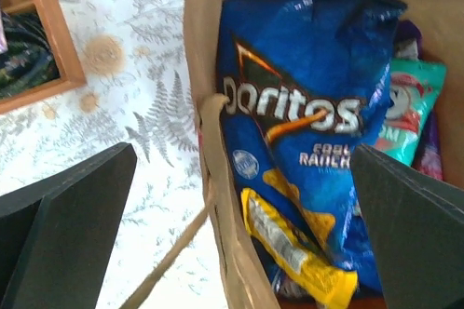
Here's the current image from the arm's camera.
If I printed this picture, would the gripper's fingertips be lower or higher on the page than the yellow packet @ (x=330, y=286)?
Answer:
higher
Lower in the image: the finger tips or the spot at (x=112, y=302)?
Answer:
the spot at (x=112, y=302)
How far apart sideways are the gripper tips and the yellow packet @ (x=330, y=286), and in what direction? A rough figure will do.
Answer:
right: 0.07 m
